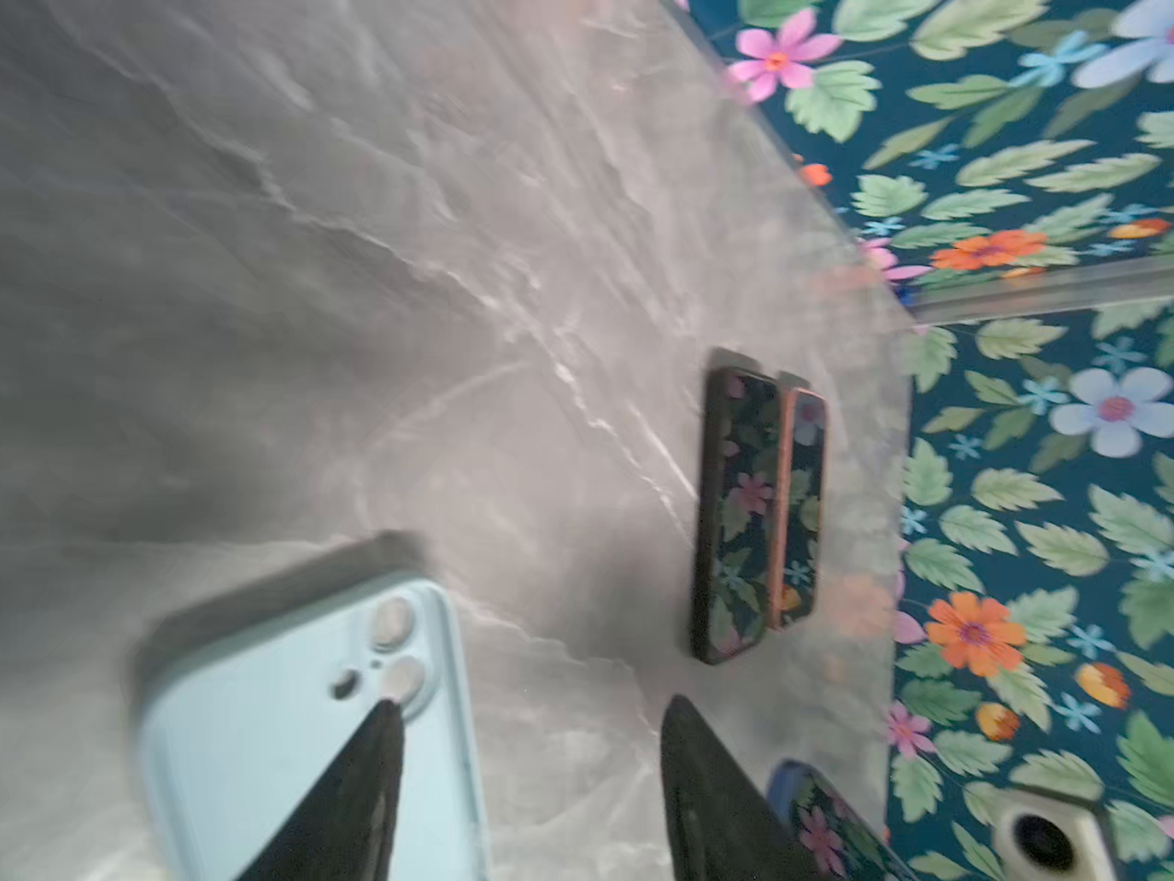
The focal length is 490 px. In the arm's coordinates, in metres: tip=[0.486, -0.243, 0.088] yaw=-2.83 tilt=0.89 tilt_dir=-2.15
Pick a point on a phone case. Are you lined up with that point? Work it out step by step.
Phone case: pixel (802, 423)
Going straight down, the gripper lands at: (377, 647)
Offset right in the picture ≈ 0.289 m
Offset up in the picture ≈ 0.074 m
Picture right, in the arm's axes = (cos(yaw), sin(yaw)) = (cos(-2.83), sin(-2.83)) = (-0.952, -0.307)
Picture up, in the arm's axes = (-sin(yaw), cos(yaw)) = (0.307, -0.952)
Move = offset right × picture right + offset up × picture up = 0.289 × (-0.952, -0.307) + 0.074 × (0.307, -0.952) = (-0.252, -0.159) m
New position = tip + move = (0.486, -0.243) + (-0.252, -0.159) = (0.234, -0.402) m
Length of the move = √((-0.252)² + (-0.159)²) = 0.298 m
Lined up (within 0.02 m)? 0.298 ≥ 0.02, so no
